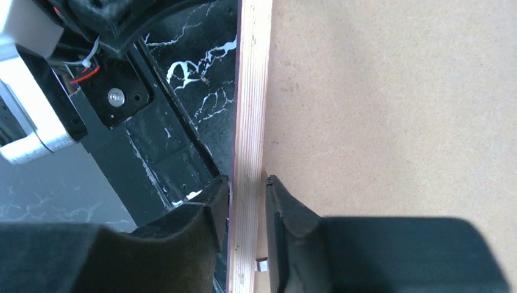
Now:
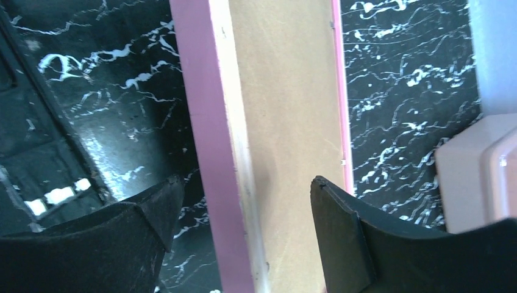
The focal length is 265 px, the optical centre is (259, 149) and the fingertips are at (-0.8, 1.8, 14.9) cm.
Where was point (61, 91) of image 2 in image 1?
[186, 98]
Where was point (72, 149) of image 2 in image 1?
[201, 153]
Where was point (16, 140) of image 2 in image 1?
[159, 148]
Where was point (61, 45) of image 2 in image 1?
[180, 51]
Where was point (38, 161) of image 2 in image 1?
[176, 166]
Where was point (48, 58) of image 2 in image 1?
[172, 68]
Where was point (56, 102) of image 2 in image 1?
[183, 109]
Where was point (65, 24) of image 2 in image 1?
[182, 29]
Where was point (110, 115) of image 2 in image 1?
[228, 116]
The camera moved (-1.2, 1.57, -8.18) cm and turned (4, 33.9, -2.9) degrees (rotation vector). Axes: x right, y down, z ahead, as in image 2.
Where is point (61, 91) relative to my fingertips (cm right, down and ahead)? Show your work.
Match in image 1: (186, 98)
Lens distortion: small
Corrected for the turn = (186, 98) rotated by (-4, -33.9, 2.9) degrees = (-41, 88)
Shift in x = -41 − 61 = -102 px
Pixels from centre = -41 − 259 = -300 px
Depth = (focal length × move right − pixels from centre × move ahead) ÷ shift = (265 × (-1.2) − (-300) × (-8.18)) ÷ (-102) = (-318 − 2454) ÷ (-102) = -2772 ÷ (-102) = 27.2 cm
Right of the camera ≈ -20.5 cm
Down from the camera ≈ -6.0 cm
Offset = (right, down, depth) − fingertips = (-20.5, -6.0, 27.2) − (-0.8, 1.8, 14.9) = (-19.7, -7.8, 12.3) cm
Between the fingers? no
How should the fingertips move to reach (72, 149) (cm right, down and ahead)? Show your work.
Match in image 1: (201, 153)
Lens distortion: small
Corrected for the turn = (201, 153) rotated by (-4, -33.9, 2.9) degrees = (-19, 168)
Shift in x = -19 − 72 = -91 px
Pixels from centre = -19 − 259 = -278 px
Depth = (focal length × move right − pixels from centre × move ahead) ÷ shift = (265 × (-1.2) − (-278) × (-8.18)) ÷ (-91) = (-318 − 2274.04) ÷ (-91) = -2592.04 ÷ (-91) = 28.5 cm
Right of the camera ≈ -20.3 cm
Down from the camera ≈ 0.0 cm
Offset = (right, down, depth) − fingertips = (-20.3, 0.0, 28.5) − (-0.8, 1.8, 14.9) = (-19.5, -1.8, 13.6) cm
Between the fingers? no
